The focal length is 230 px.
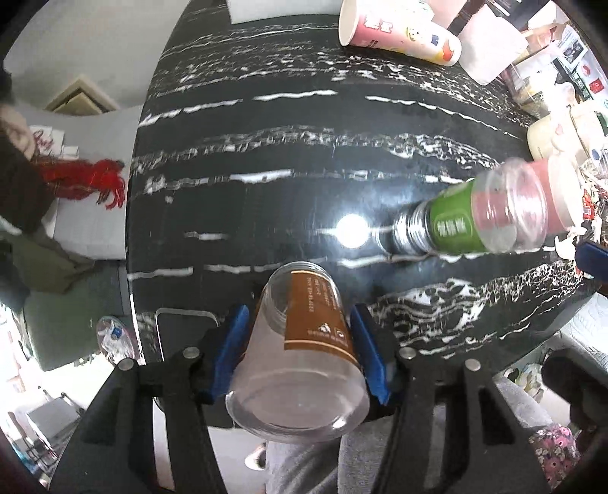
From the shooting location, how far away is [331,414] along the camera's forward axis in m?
0.07

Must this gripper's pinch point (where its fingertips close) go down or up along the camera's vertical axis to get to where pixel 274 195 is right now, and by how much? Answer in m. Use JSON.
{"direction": "up", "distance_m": 0.081}

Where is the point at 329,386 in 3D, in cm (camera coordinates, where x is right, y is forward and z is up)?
(1.0, 6.9, -4.9)

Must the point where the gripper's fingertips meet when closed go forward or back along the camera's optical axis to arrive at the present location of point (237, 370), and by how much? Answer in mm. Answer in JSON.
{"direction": "back", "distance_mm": 49}

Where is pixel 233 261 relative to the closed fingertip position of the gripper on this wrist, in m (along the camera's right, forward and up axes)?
(-0.064, 0.086, 0.018)

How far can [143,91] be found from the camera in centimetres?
54.3

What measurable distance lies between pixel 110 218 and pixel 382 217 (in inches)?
26.99

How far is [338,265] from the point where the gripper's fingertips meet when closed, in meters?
0.10

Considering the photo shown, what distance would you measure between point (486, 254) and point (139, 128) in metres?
0.47

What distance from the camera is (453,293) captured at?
0.714 feet

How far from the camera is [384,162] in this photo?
0.736 feet

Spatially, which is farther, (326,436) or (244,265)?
(244,265)

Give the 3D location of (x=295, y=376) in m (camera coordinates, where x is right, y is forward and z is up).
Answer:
(-0.001, 0.070, -0.045)

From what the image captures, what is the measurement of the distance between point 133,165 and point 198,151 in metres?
0.09

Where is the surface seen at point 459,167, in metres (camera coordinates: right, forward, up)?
(0.194, 0.226, 0.094)

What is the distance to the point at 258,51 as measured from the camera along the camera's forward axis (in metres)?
0.23

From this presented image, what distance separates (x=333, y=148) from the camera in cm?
22.4

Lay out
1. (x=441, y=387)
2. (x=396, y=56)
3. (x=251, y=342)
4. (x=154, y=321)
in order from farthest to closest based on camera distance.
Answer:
(x=396, y=56), (x=154, y=321), (x=251, y=342), (x=441, y=387)

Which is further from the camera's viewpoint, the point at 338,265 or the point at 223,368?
the point at 338,265

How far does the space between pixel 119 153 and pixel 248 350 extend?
0.75 meters

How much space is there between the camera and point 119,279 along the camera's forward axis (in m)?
0.94

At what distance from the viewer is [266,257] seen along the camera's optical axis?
0.712 ft

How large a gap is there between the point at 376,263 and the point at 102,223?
710 mm

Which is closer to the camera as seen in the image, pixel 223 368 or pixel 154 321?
pixel 223 368

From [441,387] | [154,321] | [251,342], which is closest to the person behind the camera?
[441,387]

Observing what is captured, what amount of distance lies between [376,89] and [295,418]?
31.5cm

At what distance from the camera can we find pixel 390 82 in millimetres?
231
